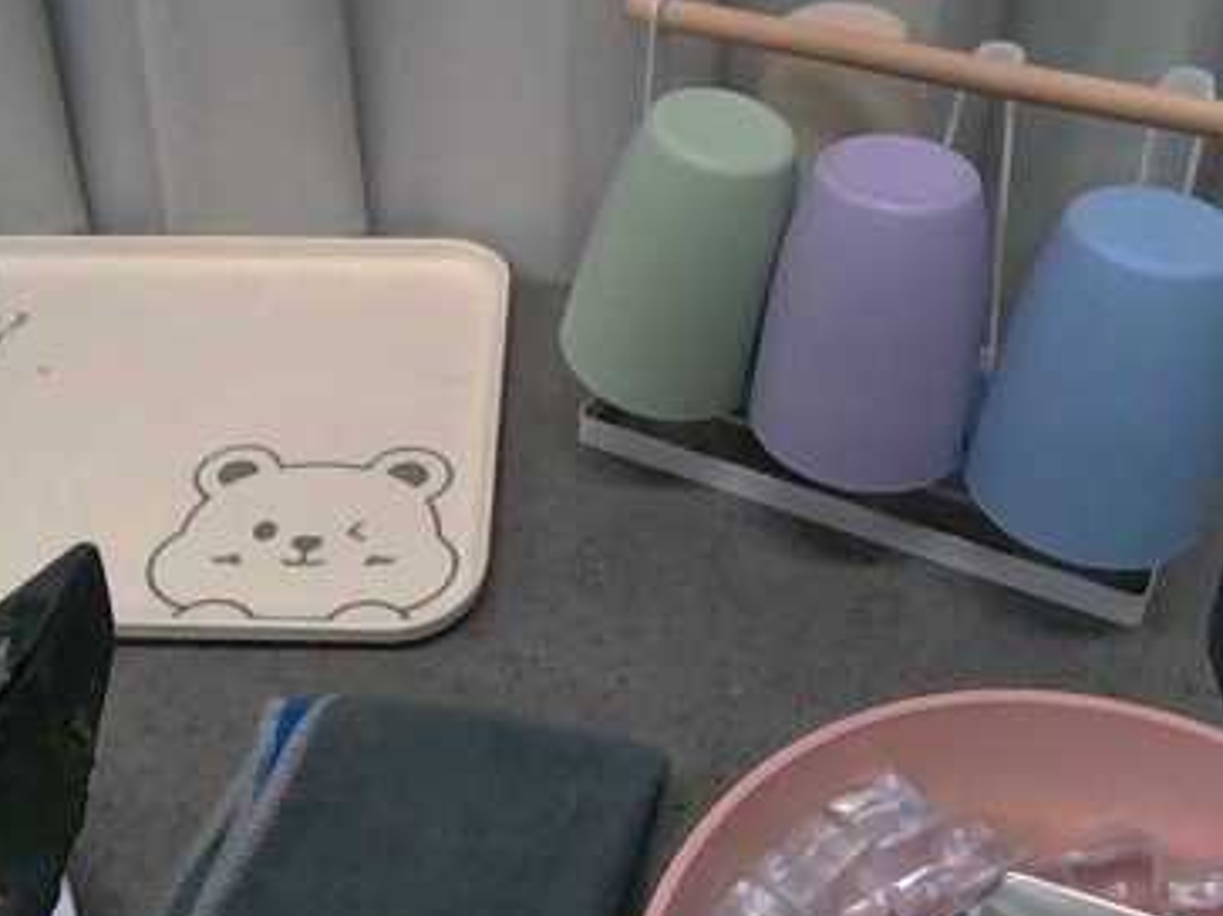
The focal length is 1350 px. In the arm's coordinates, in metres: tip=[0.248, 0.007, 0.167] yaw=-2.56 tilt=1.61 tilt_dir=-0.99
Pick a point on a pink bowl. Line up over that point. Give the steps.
Pink bowl: pixel (1066, 769)
Spot straight below the gripper: below the picture
Offset right in the picture: about 0.119 m
Offset up in the picture: about 0.157 m
Picture right, in the arm's axes = (cos(yaw), sin(yaw)) = (cos(-2.56), sin(-2.56)) = (-0.836, -0.549)
Picture up, in the arm's axes = (-sin(yaw), cos(yaw)) = (0.549, -0.836)
Move = offset right * picture right + offset up * picture up = 0.119 * (-0.836, -0.549) + 0.157 * (0.549, -0.836) = (-0.013, -0.197) m
Target = tip + move = (0.248, 0.007) + (-0.013, -0.197) = (0.235, -0.190) m
Length of the move = sqrt((-0.013)^2 + (-0.197)^2) = 0.197 m
Lined up before moving (within 0.02 m)? 0.197 >= 0.02, so no
